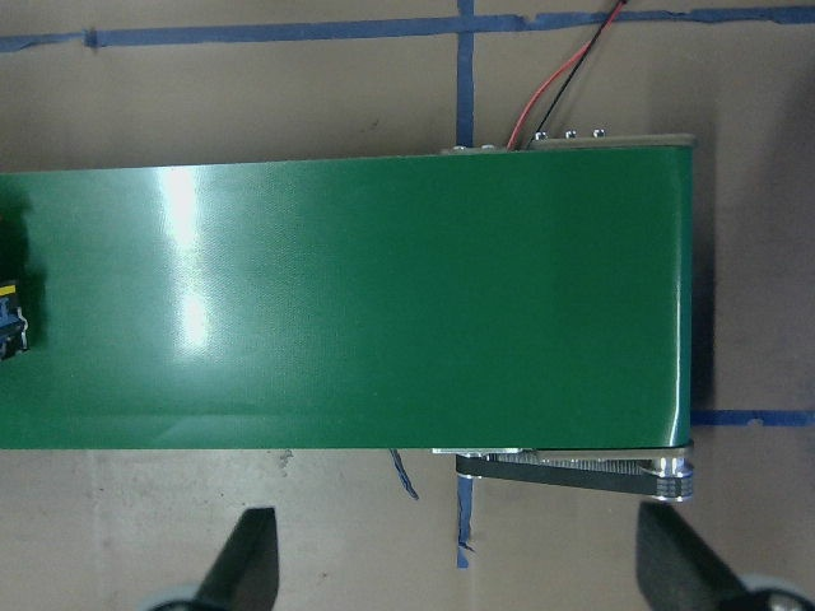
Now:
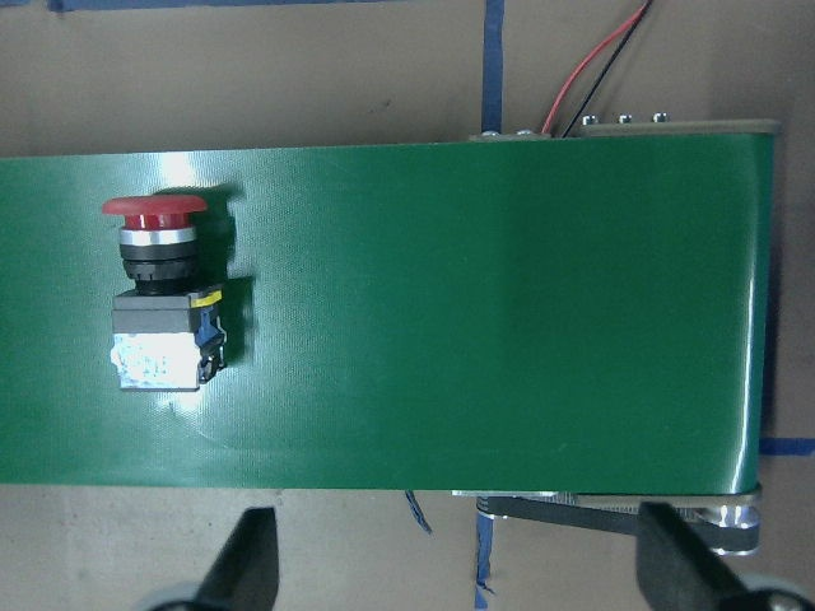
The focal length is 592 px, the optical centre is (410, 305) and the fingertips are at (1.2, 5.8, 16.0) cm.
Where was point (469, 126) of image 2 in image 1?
[445, 142]
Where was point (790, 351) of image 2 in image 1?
[725, 334]
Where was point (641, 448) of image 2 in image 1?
[592, 410]
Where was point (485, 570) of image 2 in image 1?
[466, 532]
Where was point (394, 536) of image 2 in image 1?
[385, 503]
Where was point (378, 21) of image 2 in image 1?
[368, 53]
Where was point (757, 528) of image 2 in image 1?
[690, 477]
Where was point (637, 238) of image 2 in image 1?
[583, 235]
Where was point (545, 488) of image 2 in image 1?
[512, 445]
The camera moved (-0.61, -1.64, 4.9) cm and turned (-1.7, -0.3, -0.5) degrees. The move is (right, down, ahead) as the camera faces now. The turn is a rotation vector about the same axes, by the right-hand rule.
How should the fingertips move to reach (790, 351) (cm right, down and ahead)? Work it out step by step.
Match in image 1: (725, 334)
Lens distortion: small
With the camera's turn undone = (725, 334) rotated by (1.7, 0.3, 0.5) degrees = (728, 319)
Disparity in x = 728 - 790 = -62 px
Pixels from centre = 728 - 410 = 318 px
Depth = (focal length * move right - pixels from centre * move ahead) / disparity = (592 * (-0.61) - 318 * 4.9) / (-62) = (-361.12 - 1558.2) / (-62) = -1919.32 / (-62) = 31.0 cm
Right of the camera = (x - centre x) * depth / focal length = (790 - 410) * 31.0 / 592 = 19.9 cm
Down from the camera = (y - centre y) * depth / focal length = (351 - 305) * 31.0 / 592 = 2.4 cm
Offset = (right, down, depth) - fingertips = (19.9, 2.4, 31.0) - (1.2, 5.8, 16.0) = (18.7, -3.4, 15.0) cm
Would the fingertips close on that exact spot? no
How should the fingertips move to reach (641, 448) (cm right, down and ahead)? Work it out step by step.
Match in image 1: (592, 410)
Lens distortion: small
With the camera's turn undone = (592, 410) rotated by (1.7, 0.3, 0.5) degrees = (594, 394)
Disparity in y = 394 - 448 = -54 px
Pixels from centre = 394 - 305 = 89 px
Depth = (focal length * move down - pixels from centre * move ahead) / disparity = (592 * (-1.64) - 89 * 4.9) / (-54) = (-970.88 - 436.1) / (-54) = -1406.98 / (-54) = 26.1 cm
Right of the camera = (x - centre x) * depth / focal length = (641 - 410) * 26.1 / 592 = 10.2 cm
Down from the camera = (y - centre y) * depth / focal length = (448 - 305) * 26.1 / 592 = 6.3 cm
Offset = (right, down, depth) - fingertips = (10.2, 6.3, 26.1) - (1.2, 5.8, 16.0) = (9.0, 0.5, 10.1) cm
Would the fingertips close on that exact spot? no
